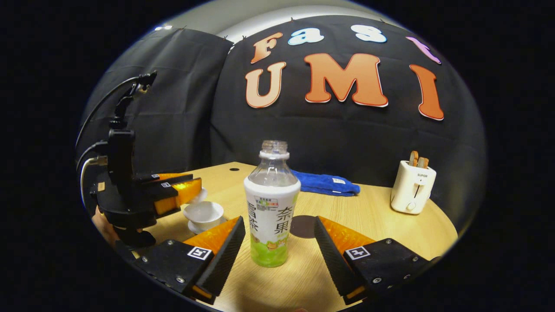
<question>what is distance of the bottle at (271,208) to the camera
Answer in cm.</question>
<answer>That's 12.8 centimetres.</answer>
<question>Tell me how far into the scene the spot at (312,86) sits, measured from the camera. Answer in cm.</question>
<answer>About 48.6 centimetres from the camera.</answer>
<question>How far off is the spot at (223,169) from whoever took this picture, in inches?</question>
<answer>The depth is 26.7 inches.</answer>
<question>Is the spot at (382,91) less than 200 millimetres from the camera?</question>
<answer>no</answer>
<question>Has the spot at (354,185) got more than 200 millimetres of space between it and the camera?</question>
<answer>yes</answer>
